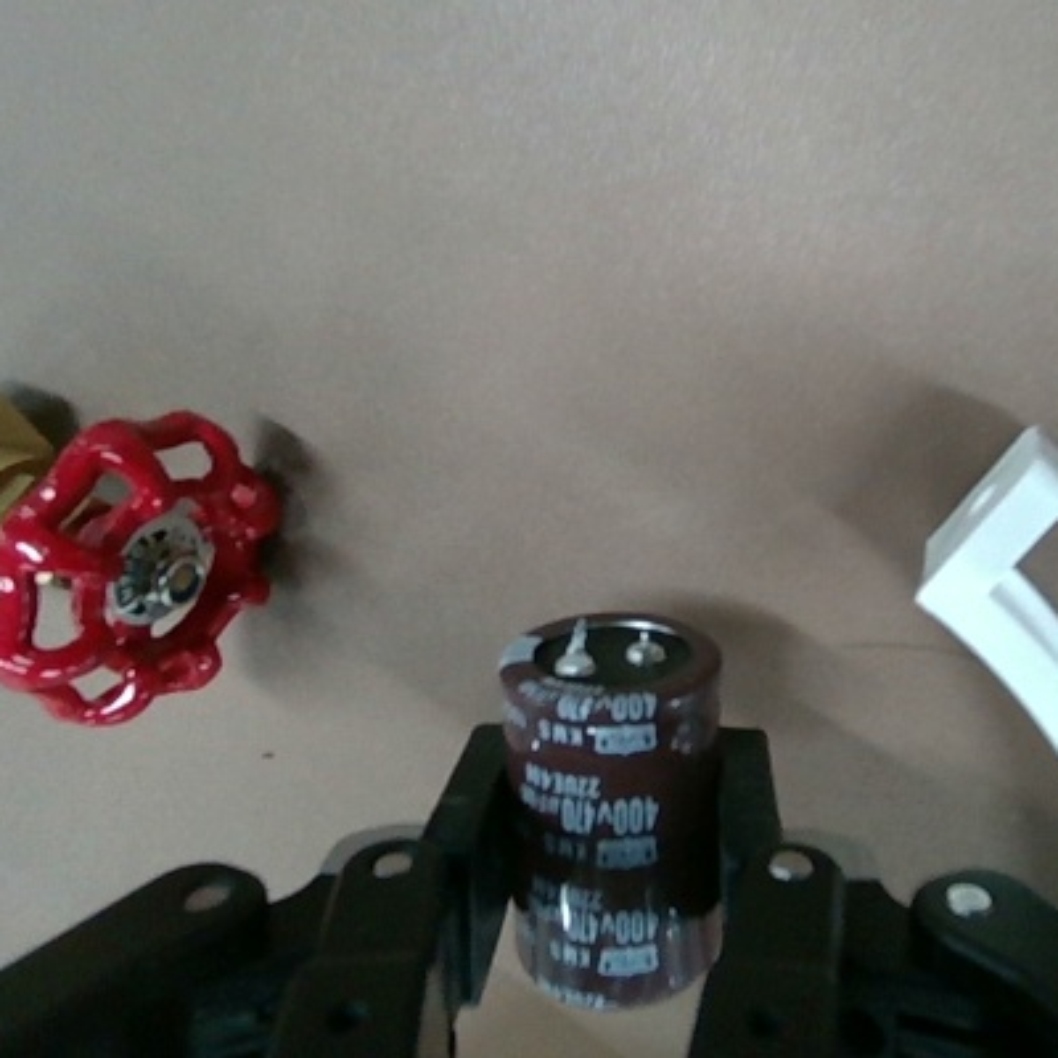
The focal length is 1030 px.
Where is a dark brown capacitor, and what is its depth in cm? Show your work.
Position in the image: (609, 808)
Opposite edges: (610, 615), (614, 1006)
Apparent size = sqrt((614 - 610)**2 + (1006 - 615)**2) = 391 px
Physical size ~ 5.2 cm
Depth = focal length * physical size / apparent size = 1030 * 5.2 / 391 = 13.7 cm
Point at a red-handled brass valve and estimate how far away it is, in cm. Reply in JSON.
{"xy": [120, 572], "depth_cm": 15.2}
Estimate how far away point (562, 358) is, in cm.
17.1
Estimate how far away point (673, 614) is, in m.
0.17
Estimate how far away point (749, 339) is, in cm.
16.3
